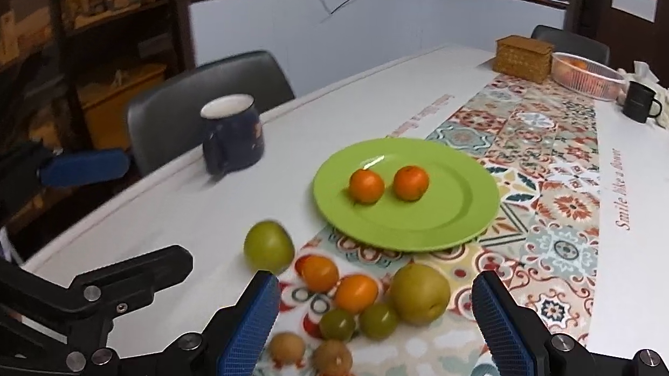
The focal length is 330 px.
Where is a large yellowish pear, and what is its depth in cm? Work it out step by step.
Position in the image: (419, 293)
Edges: (389, 284), (447, 305)
Apparent size = √((447 - 389)² + (305 - 284)²) = 62 px
Physical size ≈ 4.8 cm
Distance = focal length · physical size / apparent size = 330 · 4.8 / 62 = 25.5 cm
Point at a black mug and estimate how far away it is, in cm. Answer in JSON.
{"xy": [640, 102], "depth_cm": 65.9}
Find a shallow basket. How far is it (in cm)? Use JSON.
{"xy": [585, 74], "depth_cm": 75.5}
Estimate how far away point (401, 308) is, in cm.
24.0
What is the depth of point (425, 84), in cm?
75.0
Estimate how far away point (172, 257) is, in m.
0.11
